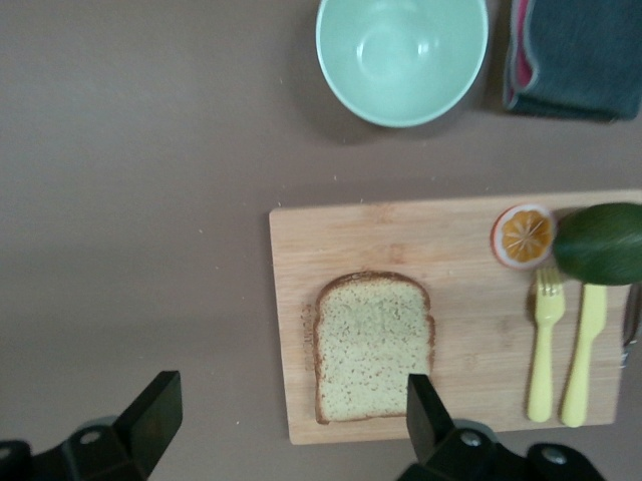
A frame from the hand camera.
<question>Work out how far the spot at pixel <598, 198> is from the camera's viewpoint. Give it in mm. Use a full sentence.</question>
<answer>Looking through the camera, the spot at pixel <598, 198> is about 342 mm away.</answer>
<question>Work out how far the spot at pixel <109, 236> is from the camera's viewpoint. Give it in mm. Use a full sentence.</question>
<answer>Looking through the camera, the spot at pixel <109, 236> is about 351 mm away.</answer>
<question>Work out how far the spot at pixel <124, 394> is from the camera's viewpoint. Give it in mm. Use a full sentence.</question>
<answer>Looking through the camera, the spot at pixel <124, 394> is about 387 mm away.</answer>
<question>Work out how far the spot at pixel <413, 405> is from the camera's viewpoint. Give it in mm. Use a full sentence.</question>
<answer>Looking through the camera, the spot at pixel <413, 405> is about 137 mm away.</answer>
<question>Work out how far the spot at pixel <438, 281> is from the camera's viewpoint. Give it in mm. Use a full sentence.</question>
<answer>Looking through the camera, the spot at pixel <438, 281> is about 350 mm away.</answer>
